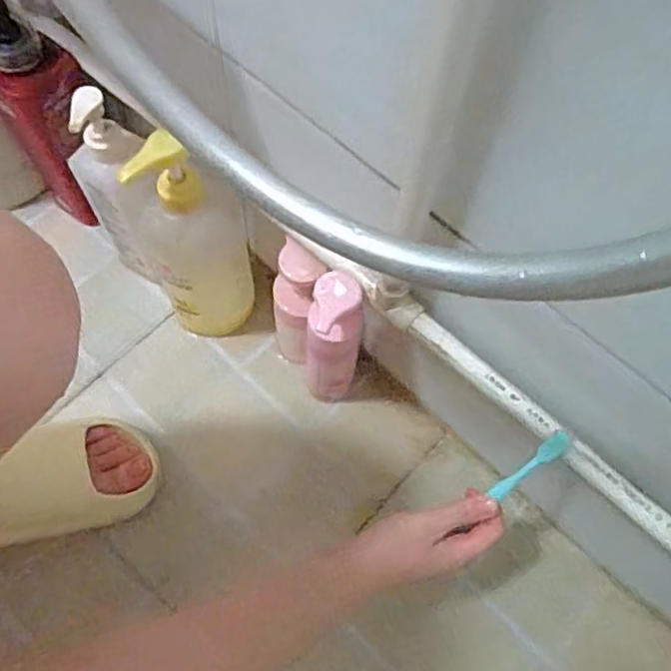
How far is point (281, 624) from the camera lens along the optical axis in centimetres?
57.5

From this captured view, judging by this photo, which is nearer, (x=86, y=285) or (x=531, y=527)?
(x=531, y=527)

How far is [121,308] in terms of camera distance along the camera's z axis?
2.250 feet

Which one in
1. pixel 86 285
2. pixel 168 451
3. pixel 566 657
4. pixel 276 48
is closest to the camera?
pixel 276 48

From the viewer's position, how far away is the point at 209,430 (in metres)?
0.64

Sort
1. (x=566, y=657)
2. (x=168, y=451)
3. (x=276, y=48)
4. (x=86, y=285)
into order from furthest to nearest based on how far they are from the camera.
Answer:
(x=86, y=285)
(x=168, y=451)
(x=566, y=657)
(x=276, y=48)

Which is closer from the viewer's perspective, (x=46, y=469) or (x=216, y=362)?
(x=46, y=469)

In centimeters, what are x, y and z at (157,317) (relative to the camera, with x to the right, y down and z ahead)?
(-18.9, -2.0, 68.1)

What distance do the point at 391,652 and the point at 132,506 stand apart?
0.869ft

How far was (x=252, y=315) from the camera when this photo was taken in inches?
26.72

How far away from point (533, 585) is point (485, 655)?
0.242 feet

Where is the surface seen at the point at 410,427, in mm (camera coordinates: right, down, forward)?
(76, 93, 643)

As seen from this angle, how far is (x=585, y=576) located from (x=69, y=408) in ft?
1.69

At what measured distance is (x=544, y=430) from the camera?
44.9cm

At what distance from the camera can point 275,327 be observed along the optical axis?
0.68m

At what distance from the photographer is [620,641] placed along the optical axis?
55.9 cm

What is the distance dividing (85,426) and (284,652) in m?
0.27

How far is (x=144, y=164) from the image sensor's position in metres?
0.45

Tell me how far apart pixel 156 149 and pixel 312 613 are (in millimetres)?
417

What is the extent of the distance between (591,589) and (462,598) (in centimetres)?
11.5

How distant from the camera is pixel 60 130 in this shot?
611 mm

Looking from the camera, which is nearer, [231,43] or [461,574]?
[231,43]

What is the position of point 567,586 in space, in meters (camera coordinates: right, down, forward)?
(0.207, 0.224, 0.572)
